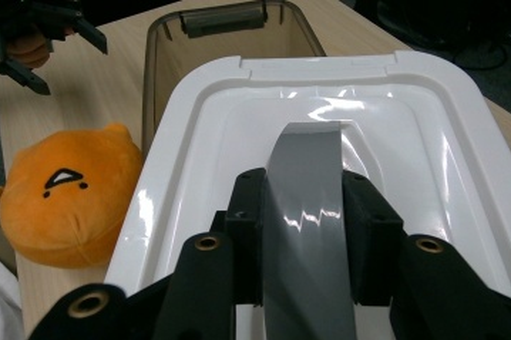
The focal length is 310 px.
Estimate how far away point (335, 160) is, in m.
0.094
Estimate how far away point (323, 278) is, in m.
0.076
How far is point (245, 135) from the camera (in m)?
0.171
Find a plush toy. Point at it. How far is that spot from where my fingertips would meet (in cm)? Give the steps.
Where the fingertips would meet: at (293, 188), depth ~ 11.2 cm
Plush toy: at (73, 177), depth ~ 24.8 cm
Ahead = object depth - fingertip depth = 24.8 - 11.2 = 13.6 cm
Right of the fingertips ~ -16.7 cm
Down from the fingertips ~ -0.1 cm
Straight-line distance = sqrt(ahead**2 + right**2 + down**2) = sqrt(13.6**2 + (-16.7)**2 + (-0.1)**2) = 21.5 cm
